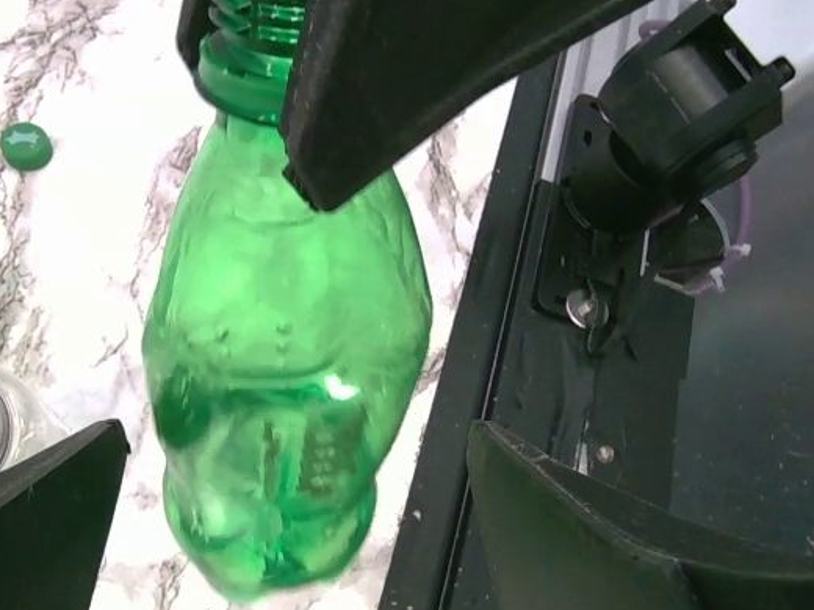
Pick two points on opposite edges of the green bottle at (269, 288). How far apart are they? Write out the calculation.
Physical size ≈ 5.1 cm
Endpoints: (162, 267), (429, 320)
Apparent size = sqrt((429 - 162)^2 + (320 - 267)^2) = 272 px
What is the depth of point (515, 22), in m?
0.081
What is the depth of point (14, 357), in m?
0.350
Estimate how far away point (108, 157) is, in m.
0.404
